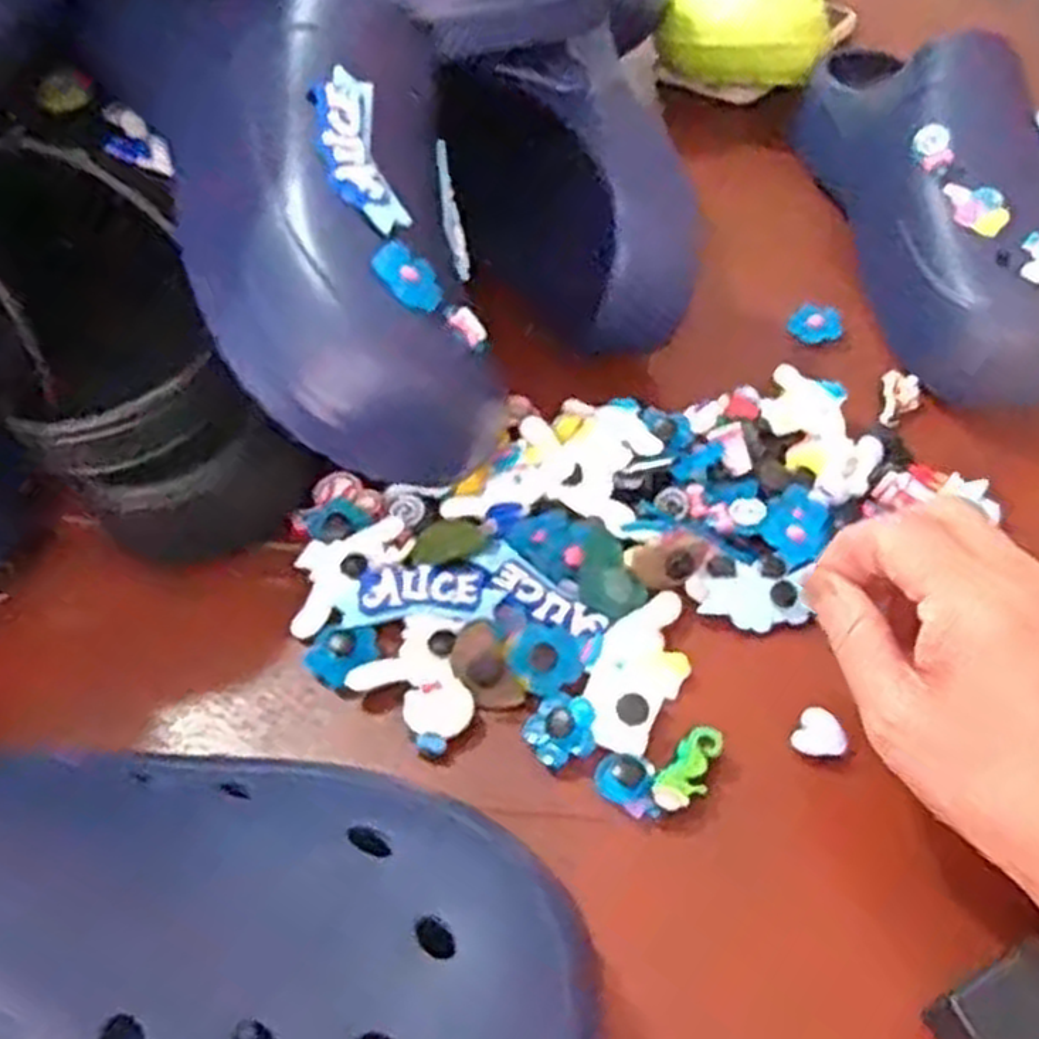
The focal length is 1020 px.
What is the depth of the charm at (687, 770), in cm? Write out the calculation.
Edges: (720, 731), (661, 812)
Real span ≈ 3.3 cm
Span in pixels = √((720 − 661)² + (812 − 731)²) = 100 px
Distance from the camera = focal length × real span / span in pixels = 1020 × 3.3 / 100 = 33.7 cm
